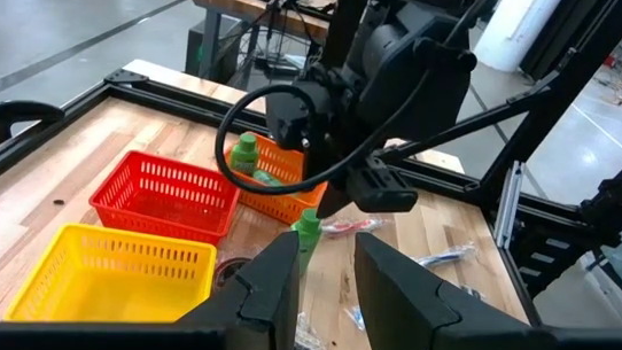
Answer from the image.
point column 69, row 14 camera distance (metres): 3.019
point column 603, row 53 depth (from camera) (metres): 0.547
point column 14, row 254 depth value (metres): 0.369
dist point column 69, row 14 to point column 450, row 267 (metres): 3.626
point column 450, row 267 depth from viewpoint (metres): 0.550
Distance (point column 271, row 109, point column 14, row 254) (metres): 0.314
